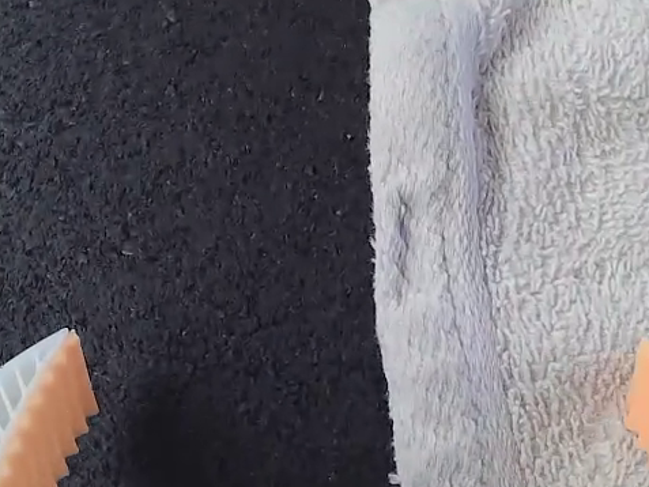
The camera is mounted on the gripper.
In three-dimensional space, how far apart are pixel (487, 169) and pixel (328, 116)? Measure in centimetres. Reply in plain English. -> The actual distance between pixel (487, 169) and pixel (328, 116) is close to 2.9 cm.
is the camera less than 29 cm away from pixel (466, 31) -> yes
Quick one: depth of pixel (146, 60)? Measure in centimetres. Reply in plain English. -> Seen from the camera, pixel (146, 60) lies at a depth of 13.7 cm.
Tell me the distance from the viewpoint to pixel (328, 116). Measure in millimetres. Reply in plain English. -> In this image, the depth of pixel (328, 116) is roughly 130 mm.
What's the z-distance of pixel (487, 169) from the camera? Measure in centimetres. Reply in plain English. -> The distance from the camera to pixel (487, 169) is 12.2 cm.
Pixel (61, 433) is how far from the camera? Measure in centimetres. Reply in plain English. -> The camera is separated from pixel (61, 433) by 10.4 cm.
